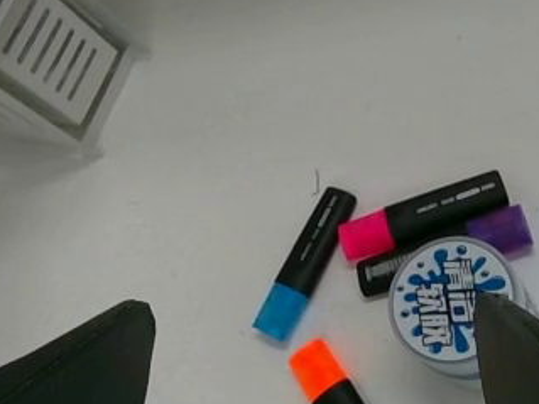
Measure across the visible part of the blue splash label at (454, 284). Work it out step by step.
Real size ≈ 5.9 cm
Edges: (414, 348), (481, 244)
Size in the image = √((481 - 414)² + (348 - 244)²) = 124 px
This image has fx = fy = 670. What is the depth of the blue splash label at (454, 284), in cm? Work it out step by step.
Distance = focal length · real size / size in the image = 670 · 5.9 / 124 = 31.9 cm
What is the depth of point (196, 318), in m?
0.46
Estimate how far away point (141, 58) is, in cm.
59.8
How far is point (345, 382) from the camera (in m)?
0.38
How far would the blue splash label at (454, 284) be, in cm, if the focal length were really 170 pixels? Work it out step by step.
Distance = focal length · real size / size in the image = 170 · 5.9 / 124 = 8.1 cm
